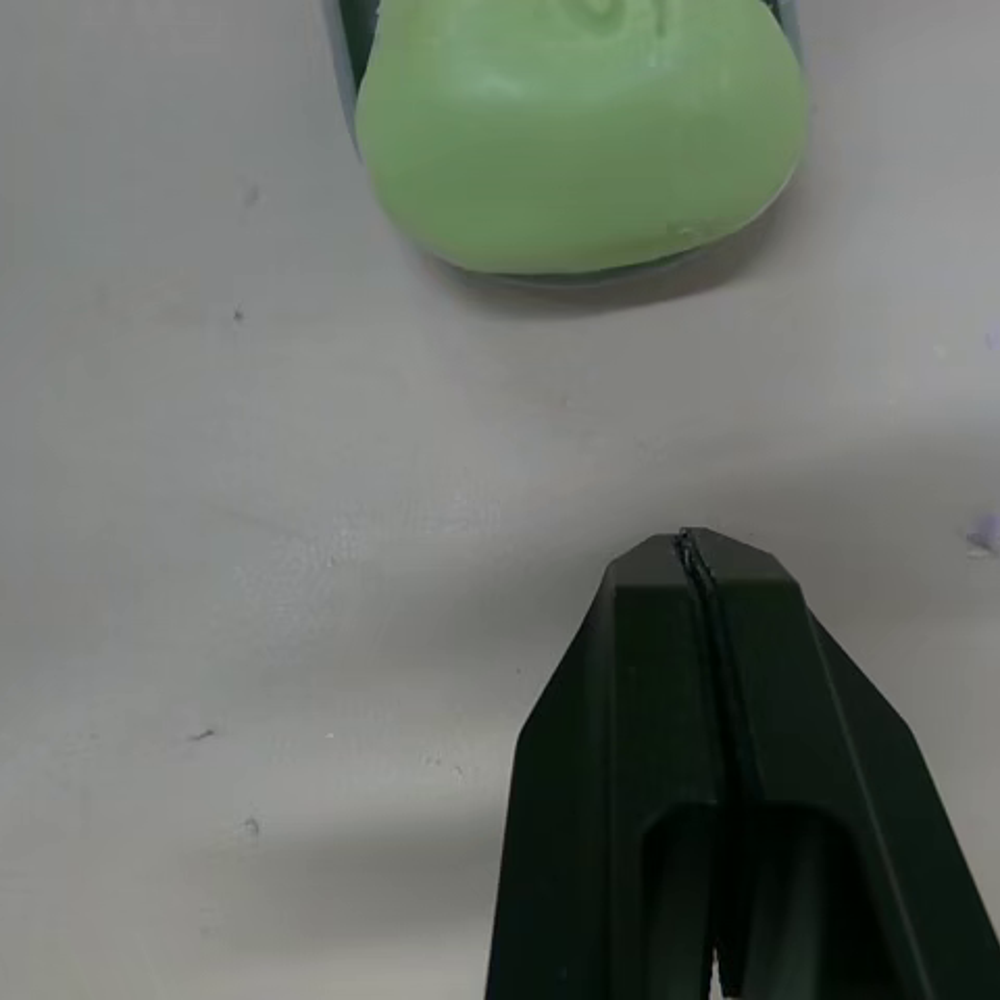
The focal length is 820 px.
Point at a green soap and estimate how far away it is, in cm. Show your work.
Location: (546, 136)
Edges: (359, 137), (805, 137)
Size in the image = 805 − 359 = 446 px
Actual size ≈ 4.8 cm
Depth = focal length × actual size ÷ size in the image = 820 × 4.8 ÷ 446 = 8.8 cm
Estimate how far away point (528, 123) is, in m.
0.083
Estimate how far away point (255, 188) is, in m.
0.101
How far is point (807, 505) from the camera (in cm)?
9.7
